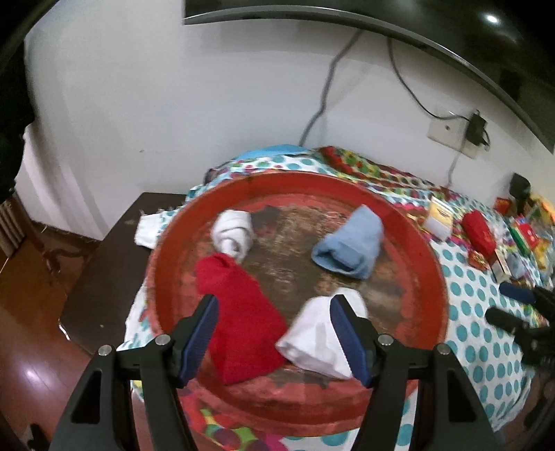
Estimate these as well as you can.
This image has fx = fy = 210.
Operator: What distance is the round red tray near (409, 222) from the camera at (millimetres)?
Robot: 246
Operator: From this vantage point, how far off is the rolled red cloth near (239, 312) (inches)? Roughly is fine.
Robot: 6
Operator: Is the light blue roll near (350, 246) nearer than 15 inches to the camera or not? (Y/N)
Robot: Y
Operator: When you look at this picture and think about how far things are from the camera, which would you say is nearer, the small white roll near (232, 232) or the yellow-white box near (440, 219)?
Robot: small white roll
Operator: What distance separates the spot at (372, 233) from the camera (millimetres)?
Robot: 220
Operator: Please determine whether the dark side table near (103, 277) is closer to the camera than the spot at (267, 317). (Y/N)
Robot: N
